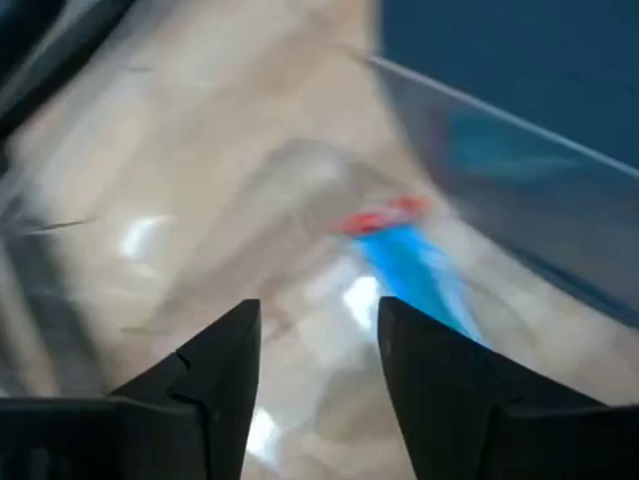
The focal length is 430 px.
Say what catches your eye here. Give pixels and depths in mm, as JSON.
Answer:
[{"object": "blue bar", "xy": [414, 266], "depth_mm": 203}]

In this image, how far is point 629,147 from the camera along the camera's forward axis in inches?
7.85

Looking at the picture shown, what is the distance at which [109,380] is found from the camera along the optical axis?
0.228m

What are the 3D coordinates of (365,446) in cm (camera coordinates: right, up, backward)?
(2.0, -9.1, -19.1)

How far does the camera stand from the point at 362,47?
24.8cm

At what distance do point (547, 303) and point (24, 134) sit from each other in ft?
1.140

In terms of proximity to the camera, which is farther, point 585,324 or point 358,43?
point 358,43

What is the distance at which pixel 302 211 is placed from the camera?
229 mm

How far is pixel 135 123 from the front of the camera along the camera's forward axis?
27.5 centimetres

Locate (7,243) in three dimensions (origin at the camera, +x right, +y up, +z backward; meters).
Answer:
(-0.202, -0.002, -0.261)

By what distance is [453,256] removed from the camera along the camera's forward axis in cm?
20.4

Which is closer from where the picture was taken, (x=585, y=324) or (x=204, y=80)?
(x=585, y=324)

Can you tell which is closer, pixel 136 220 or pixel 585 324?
pixel 585 324

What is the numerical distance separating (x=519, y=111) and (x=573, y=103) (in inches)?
0.89

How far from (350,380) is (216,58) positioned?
0.693 ft

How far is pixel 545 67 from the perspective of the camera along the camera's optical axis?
218 mm

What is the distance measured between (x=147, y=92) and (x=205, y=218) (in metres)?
0.106

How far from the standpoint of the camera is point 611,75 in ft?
0.687
